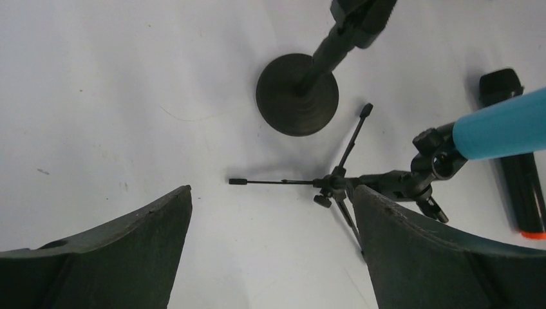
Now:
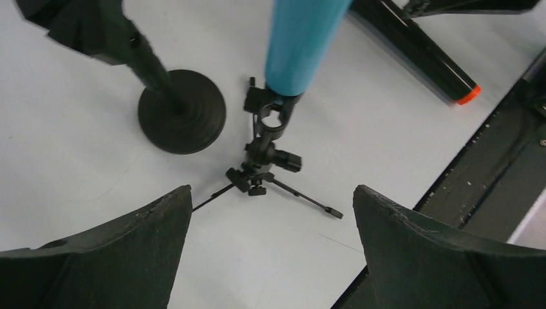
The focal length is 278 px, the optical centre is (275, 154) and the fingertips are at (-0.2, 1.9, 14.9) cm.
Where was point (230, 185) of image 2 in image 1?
[302, 181]
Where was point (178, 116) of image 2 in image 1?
[295, 97]
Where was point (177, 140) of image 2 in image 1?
[281, 115]
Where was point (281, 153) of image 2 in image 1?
[429, 199]
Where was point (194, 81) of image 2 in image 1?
[326, 80]
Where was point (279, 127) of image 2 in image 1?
[442, 177]
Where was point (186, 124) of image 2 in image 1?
[297, 108]
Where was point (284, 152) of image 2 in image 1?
[432, 200]
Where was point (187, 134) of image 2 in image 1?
[292, 116]
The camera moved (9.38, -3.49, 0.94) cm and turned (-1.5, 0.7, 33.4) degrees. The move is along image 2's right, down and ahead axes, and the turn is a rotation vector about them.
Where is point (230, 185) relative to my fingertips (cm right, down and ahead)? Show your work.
Match in image 1: (302, 181)
Lens distortion: small
With the camera's turn undone = (302, 181) rotated by (1.5, -0.7, -33.4) degrees = (307, 156)
Parallax in x = 307 - 230 = 77 px
Pixels from centre = 307 - 275 = 32 px
Depth = (focal length × move right - pixels from centre × move ahead) / parallax = (278 × 9.38 - 32 × 0.94) / 77 = (2607.64 - 30.08) / 77 = 2577.56 / 77 = 33.5 cm
Right of the camera = (x - centre x) × depth / focal length = (230 - 275) × 33.5 / 278 = -5.4 cm
Down from the camera = (y - centre y) × depth / focal length = (185 - 154) × 33.5 / 278 = 3.7 cm
Offset = (right, down, depth) - fingertips = (-5.4, 3.7, 33.5) - (-0.2, 1.9, 14.9) = (-5.2, 1.8, 18.6) cm
Between the fingers? no
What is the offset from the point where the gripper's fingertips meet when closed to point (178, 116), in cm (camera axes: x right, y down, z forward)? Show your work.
Match in image 1: (295, 97)
Lens distortion: small
With the camera's turn undone = (295, 97) rotated by (1.5, -0.7, -33.4) degrees = (255, 89)
Parallax in x = 255 - 178 = 77 px
Pixels from centre = 255 - 275 = -20 px
Depth = (focal length × move right - pixels from centre × move ahead) / parallax = (278 × 9.38 - (-20) × 0.94) / 77 = (2607.64 - (-18.8)) / 77 = 2626.44 / 77 = 34.1 cm
Right of the camera = (x - centre x) × depth / focal length = (178 - 275) × 34.1 / 278 = -11.9 cm
Down from the camera = (y - centre y) × depth / focal length = (116 - 154) × 34.1 / 278 = -4.7 cm
Offset = (right, down, depth) - fingertips = (-11.9, -4.7, 34.1) - (-0.2, 1.9, 14.9) = (-11.7, -6.6, 19.2) cm
Between the fingers? no
